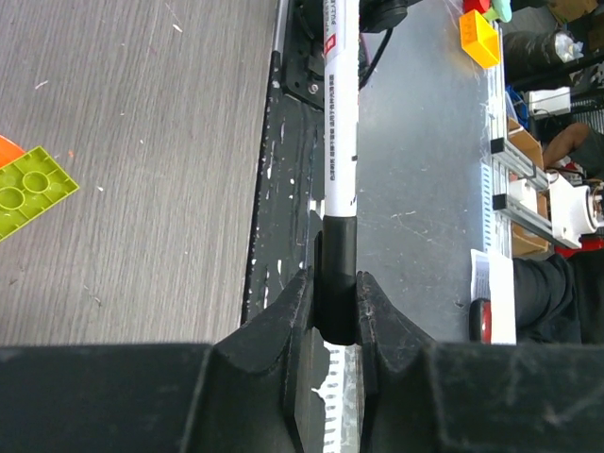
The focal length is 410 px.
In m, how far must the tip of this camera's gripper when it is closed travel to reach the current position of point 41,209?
0.20

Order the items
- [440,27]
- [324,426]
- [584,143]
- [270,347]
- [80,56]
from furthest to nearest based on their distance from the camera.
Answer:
[584,143]
[440,27]
[324,426]
[80,56]
[270,347]

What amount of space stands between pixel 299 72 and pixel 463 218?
1.231 ft

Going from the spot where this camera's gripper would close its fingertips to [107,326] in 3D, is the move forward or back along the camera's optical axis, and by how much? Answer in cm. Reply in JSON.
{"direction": "forward", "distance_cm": 14.7}

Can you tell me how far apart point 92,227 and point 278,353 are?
10.53 inches

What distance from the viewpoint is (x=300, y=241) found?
41.9 cm

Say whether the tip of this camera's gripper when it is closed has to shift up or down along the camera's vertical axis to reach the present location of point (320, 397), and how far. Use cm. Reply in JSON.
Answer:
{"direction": "down", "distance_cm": 15.2}

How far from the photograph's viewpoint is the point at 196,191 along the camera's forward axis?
1.160 feet

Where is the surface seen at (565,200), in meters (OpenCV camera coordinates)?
(0.618, -0.061, 0.899)

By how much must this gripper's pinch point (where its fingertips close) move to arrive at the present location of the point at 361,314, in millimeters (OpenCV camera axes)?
(3, 2, -52)

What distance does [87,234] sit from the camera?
295mm

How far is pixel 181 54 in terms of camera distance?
14.21 inches

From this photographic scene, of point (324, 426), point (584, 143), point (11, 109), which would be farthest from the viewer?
point (584, 143)

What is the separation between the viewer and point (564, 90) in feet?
10.40

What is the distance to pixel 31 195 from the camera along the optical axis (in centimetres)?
25.2

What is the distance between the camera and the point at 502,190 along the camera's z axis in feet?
2.55

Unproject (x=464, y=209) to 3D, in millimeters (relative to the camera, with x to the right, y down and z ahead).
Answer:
(272, -28, 659)

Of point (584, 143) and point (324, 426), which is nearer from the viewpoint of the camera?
point (324, 426)

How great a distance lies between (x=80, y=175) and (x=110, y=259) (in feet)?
0.20

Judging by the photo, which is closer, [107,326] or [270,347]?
[270,347]

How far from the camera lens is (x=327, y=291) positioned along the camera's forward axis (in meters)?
0.13

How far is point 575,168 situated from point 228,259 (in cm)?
338.2

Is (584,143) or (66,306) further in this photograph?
(584,143)

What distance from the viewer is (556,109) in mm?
3210

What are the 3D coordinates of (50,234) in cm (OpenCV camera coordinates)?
(-16.4, 0.5, 28.1)

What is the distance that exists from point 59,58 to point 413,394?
1.122 ft

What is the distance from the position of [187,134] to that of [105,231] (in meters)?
0.11
